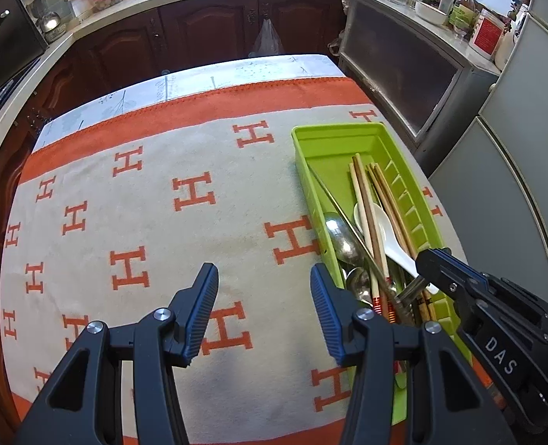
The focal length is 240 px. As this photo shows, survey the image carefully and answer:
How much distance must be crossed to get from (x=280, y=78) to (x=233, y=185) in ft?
0.777

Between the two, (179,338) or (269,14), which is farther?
(269,14)

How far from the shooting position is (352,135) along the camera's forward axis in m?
0.258

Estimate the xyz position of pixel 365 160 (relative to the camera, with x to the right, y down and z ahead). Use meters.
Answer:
(0.116, -0.076, 0.278)

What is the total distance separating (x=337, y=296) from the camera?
9.2 centimetres

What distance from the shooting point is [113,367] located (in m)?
0.059

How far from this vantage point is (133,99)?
1.101 ft

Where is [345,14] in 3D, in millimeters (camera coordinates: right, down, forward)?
(312, -847, 669)

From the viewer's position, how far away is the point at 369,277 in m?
0.199

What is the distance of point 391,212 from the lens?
0.238m

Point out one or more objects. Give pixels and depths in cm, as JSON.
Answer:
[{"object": "cloth", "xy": [154, 200], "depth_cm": 24.8}]

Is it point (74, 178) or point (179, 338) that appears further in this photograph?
point (74, 178)

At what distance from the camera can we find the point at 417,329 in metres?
0.071

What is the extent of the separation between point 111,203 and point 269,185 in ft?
0.643

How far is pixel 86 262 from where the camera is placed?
8.33 inches

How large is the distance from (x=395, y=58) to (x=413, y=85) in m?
0.123

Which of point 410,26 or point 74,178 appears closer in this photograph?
point 74,178

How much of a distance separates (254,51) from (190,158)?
2.567 feet
